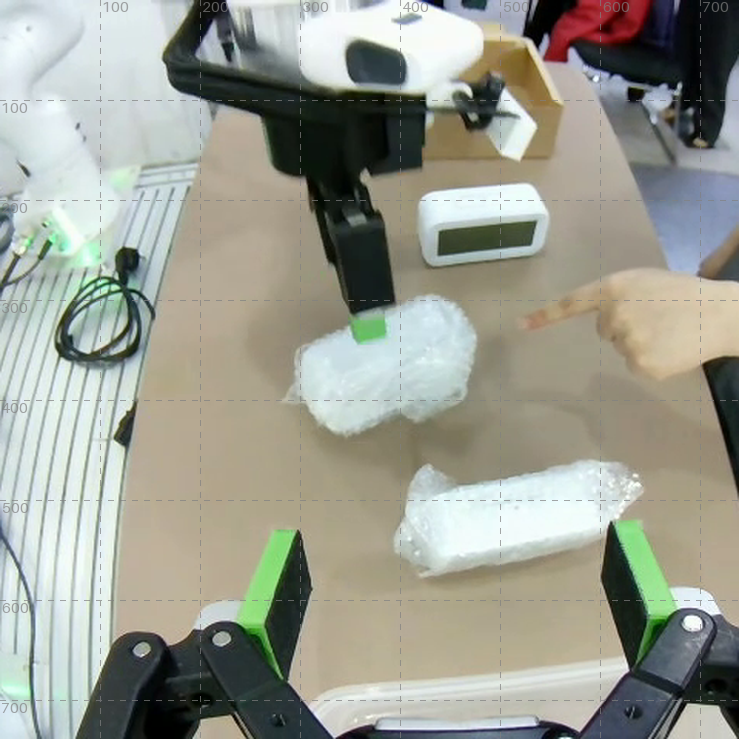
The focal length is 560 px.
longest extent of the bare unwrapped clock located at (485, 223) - 0.141m
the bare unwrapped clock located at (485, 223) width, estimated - 0.082m
